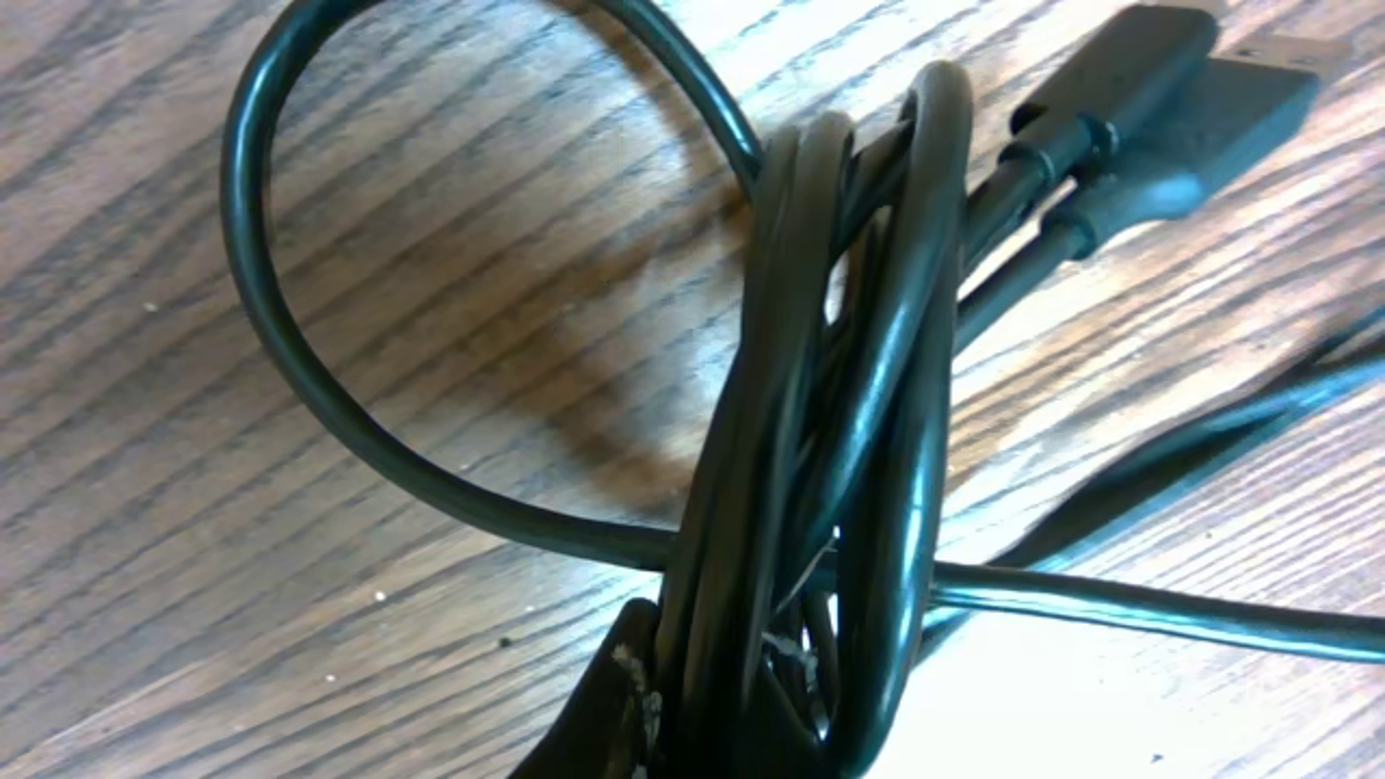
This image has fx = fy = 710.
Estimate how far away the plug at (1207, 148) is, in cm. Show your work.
True size ≈ 1.0 cm
Opposite edges: (1169, 104), (1233, 178)
Size in pixels = √((1233 − 1169)² + (178 − 104)²) = 98 px
Depth = focal length × true size ÷ size in pixels = 710 × 1.0 ÷ 98 = 7.2 cm
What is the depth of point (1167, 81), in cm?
7.6
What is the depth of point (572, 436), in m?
0.121
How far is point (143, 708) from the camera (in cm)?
12.3
